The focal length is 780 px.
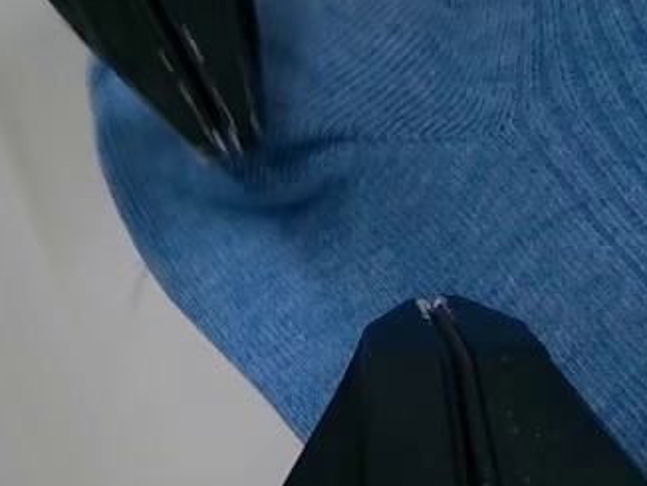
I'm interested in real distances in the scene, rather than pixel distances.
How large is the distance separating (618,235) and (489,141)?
0.023 metres

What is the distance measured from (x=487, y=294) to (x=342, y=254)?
2.3 centimetres

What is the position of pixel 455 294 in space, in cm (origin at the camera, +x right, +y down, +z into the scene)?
(1.7, 0.7, 10.1)

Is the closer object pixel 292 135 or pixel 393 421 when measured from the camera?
pixel 393 421

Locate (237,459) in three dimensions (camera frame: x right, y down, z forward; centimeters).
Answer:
(-1.2, 3.0, 10.7)

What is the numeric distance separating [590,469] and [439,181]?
52 mm

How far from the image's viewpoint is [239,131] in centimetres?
10.3

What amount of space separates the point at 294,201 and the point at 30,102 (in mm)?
69

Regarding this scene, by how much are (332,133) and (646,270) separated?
50mm

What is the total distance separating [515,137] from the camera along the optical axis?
0.104m

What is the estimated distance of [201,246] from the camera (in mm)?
122

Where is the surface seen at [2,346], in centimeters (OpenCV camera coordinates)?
(-5.3, 1.7, 13.1)

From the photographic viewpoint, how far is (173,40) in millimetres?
94

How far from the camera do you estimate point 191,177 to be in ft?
0.417

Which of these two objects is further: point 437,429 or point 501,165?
point 501,165

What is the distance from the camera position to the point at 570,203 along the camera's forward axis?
0.317ft

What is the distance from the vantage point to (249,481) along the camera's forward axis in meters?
0.105

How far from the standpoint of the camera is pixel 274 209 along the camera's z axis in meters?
0.119

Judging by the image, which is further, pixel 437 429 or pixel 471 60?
pixel 471 60

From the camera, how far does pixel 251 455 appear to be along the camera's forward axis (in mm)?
106
